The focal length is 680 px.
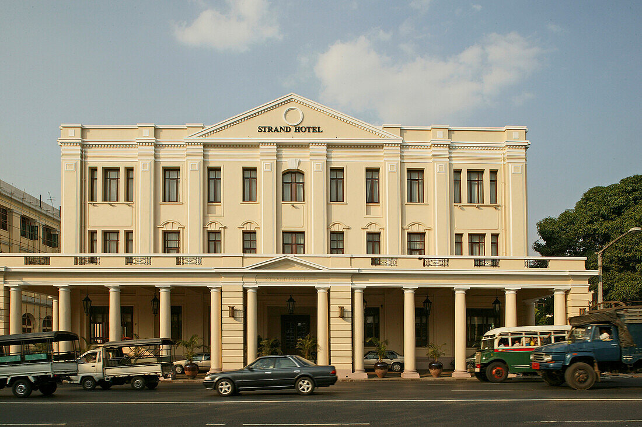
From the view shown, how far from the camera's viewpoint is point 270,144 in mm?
42219

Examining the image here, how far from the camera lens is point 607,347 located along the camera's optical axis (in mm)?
25328

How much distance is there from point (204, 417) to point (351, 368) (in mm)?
18445

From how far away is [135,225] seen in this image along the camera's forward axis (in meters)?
42.4

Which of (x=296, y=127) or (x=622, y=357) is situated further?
(x=296, y=127)

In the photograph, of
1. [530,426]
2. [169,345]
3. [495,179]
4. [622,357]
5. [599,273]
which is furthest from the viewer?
[495,179]

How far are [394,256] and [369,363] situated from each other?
23.5ft

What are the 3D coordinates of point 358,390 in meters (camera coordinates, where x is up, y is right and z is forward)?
(-6.90, 1.47, 26.48)

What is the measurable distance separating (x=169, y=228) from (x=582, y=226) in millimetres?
30611

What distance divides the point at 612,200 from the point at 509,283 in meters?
18.3

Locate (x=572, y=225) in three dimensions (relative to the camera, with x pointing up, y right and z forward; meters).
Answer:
(-0.92, 19.37, 52.41)

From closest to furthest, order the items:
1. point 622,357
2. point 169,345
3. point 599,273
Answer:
point 622,357 → point 169,345 → point 599,273

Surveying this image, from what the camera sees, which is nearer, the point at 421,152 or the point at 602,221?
the point at 421,152

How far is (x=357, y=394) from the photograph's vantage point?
24.5 metres

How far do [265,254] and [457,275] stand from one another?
10541mm

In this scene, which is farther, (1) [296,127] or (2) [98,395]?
(1) [296,127]

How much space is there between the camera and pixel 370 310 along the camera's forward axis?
43.5m

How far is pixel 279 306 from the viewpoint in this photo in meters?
43.2

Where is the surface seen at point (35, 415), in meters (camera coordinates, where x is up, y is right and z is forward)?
(-5.56, -7.85, 18.70)

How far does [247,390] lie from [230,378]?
0.77m

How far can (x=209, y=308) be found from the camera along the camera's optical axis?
141ft

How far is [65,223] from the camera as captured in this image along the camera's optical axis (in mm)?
41844

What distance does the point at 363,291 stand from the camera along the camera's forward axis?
128ft
